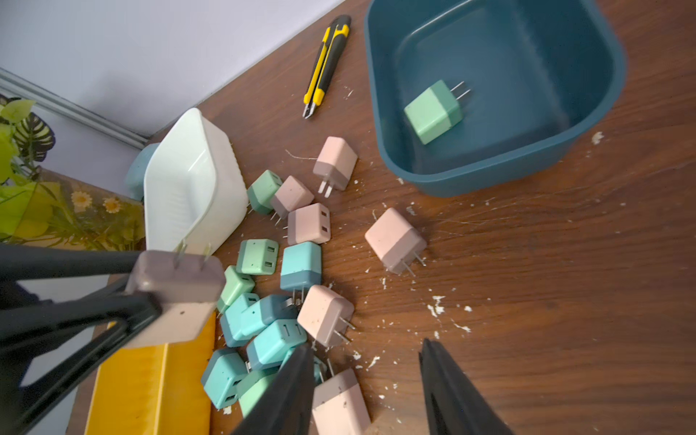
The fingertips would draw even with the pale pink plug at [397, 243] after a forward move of 0.133 meters.
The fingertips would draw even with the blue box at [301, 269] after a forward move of 0.160 meters.
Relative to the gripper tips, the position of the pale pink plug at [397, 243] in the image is higher.
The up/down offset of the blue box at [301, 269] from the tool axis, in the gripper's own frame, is 0.084 meters down.
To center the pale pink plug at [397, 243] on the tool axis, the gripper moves 0.035 meters right and 0.034 meters down.
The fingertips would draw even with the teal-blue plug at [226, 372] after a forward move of 0.117 meters.
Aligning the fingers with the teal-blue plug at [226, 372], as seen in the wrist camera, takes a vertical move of 0.191 meters down.
